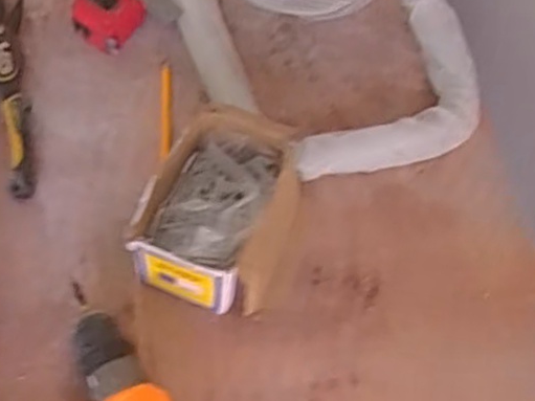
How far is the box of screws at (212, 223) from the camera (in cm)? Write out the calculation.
Edges: (255, 114), (183, 300)
Real span ≈ 16.9 cm
Apparent span = √((255 - 183)² + (300 - 114)²) = 199 px
Focal length ≈ 750 px
Depth = focal length · real span / apparent span = 750 · 16.9 / 199 = 63.7 cm
